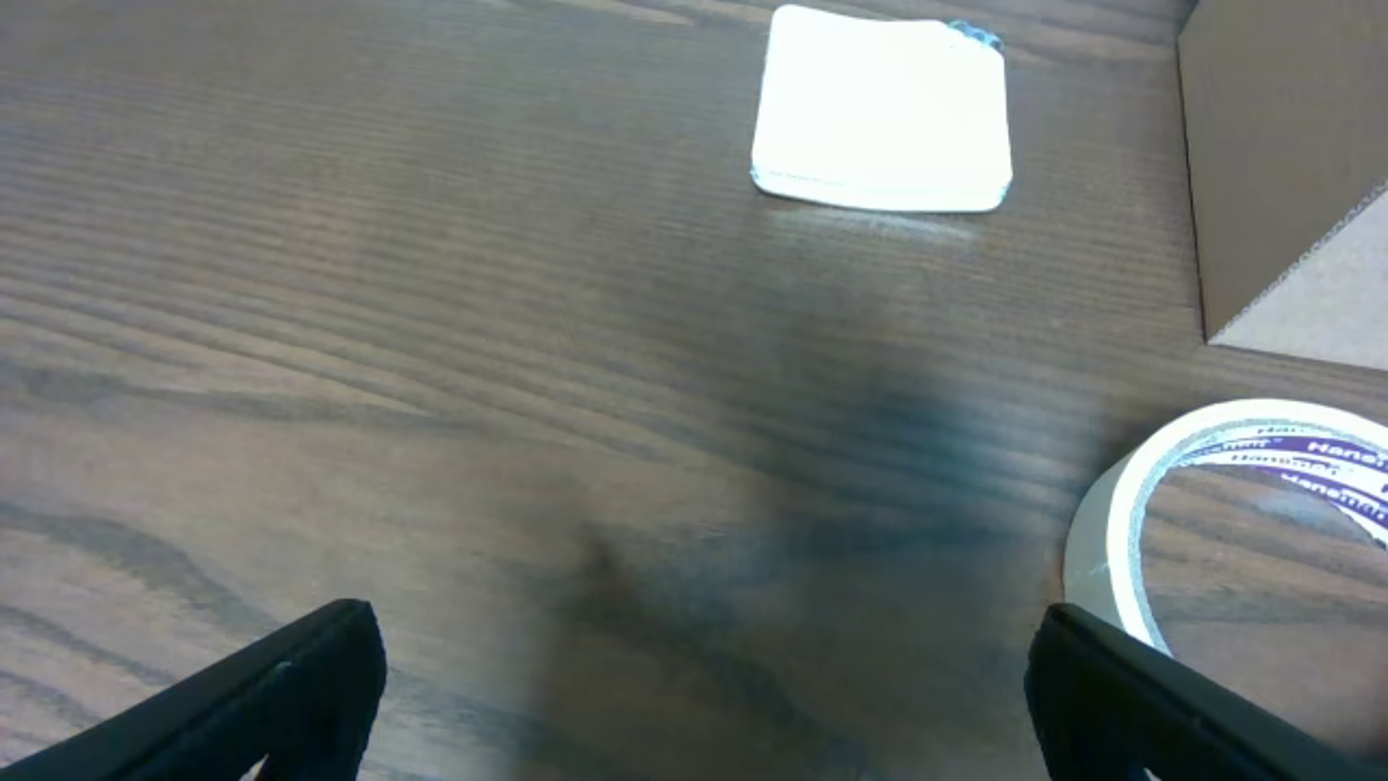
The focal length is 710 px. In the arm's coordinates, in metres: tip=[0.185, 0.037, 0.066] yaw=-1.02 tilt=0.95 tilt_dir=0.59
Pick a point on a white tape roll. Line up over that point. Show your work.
White tape roll: at (1308, 443)
Spot straight below the gripper: (711, 693)
Error right in the picture ≈ 0.142 m
Error up in the picture ≈ 0.054 m
Picture right, in the arm's axes = (cos(yaw), sin(yaw)) = (cos(-1.02), sin(-1.02)) = (0.523, -0.852)
Picture up, in the arm's axes = (-sin(yaw), cos(yaw)) = (0.852, 0.523)
Move = error right · picture right + error up · picture up = 0.142 · (0.523, -0.852) + 0.054 · (0.852, 0.523) = (0.120, -0.093) m
Target = tip + move = (0.185, 0.037) + (0.120, -0.093) = (0.305, -0.056) m
Distance to move = √(0.120² + (-0.093)²) = 0.152 m
Lined up before moving (within 0.02 m)? 0.152 ≥ 0.02, so no
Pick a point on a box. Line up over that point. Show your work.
Box: at (1284, 57)
Spot straight below the gripper: (711, 693)
Error right in the picture ≈ 0.157 m
Error up in the picture ≈ 0.157 m
Picture right, in the arm's axes = (cos(yaw), sin(yaw)) = (cos(-1.02), sin(-1.02)) = (0.523, -0.852)
Picture up, in the arm's axes = (-sin(yaw), cos(yaw)) = (0.852, 0.523)
Move = error right · picture right + error up · picture up = 0.157 · (0.523, -0.852) + 0.157 · (0.852, 0.523) = (0.216, -0.052) m
Target = tip + move = (0.185, 0.037) + (0.216, -0.052) = (0.401, -0.015) m
Distance to move = √(0.216² + (-0.052)²) = 0.222 m
Lined up before moving (within 0.02 m)? 0.222 ≥ 0.02, so no
